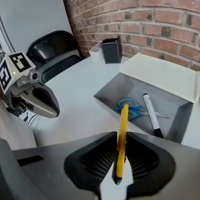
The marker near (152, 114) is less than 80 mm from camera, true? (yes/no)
No
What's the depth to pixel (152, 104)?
Around 222 mm
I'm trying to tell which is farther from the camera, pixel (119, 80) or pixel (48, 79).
Pixel (48, 79)
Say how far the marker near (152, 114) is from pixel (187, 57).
Around 280 mm
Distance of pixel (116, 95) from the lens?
Around 282 mm
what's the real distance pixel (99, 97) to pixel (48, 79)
Around 644 mm
